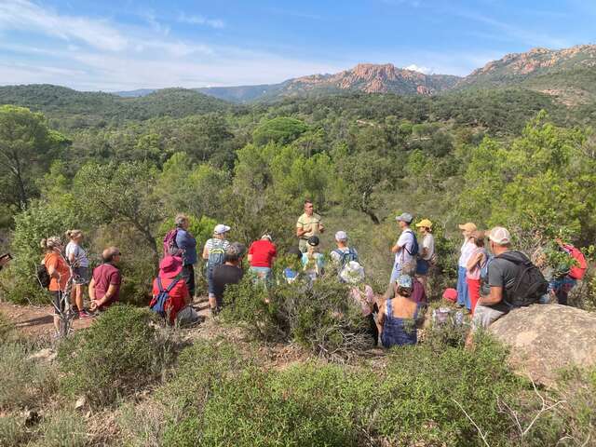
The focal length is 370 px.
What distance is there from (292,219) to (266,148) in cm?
2437

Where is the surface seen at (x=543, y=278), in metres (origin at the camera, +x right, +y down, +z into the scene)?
(2.32, 0.52, 3.48)

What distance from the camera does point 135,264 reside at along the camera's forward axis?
850 cm

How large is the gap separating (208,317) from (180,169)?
28348mm

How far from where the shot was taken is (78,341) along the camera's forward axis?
3523 millimetres

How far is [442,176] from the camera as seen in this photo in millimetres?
30469

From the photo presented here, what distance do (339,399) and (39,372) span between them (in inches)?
113

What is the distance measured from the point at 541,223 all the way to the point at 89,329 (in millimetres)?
6078

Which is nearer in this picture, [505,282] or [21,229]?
[505,282]

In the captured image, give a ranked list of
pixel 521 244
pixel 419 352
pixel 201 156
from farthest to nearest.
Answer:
pixel 201 156 > pixel 521 244 > pixel 419 352

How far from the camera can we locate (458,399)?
7.68ft

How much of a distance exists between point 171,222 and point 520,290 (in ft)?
29.5

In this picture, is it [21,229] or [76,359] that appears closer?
[76,359]

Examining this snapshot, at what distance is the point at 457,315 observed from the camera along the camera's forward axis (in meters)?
3.65

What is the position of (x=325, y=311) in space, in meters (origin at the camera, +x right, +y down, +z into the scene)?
(0.29, 0.93, 3.90)

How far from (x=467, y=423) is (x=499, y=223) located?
10.4m

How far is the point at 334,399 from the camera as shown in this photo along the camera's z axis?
7.93 feet

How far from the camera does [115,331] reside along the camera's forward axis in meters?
3.48

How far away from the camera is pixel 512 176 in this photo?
13273 mm

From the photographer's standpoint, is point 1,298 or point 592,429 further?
point 1,298

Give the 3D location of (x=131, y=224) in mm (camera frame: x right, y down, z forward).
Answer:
(-4446, 37, 9828)

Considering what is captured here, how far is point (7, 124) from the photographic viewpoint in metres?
29.4

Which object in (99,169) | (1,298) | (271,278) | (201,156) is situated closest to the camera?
(271,278)
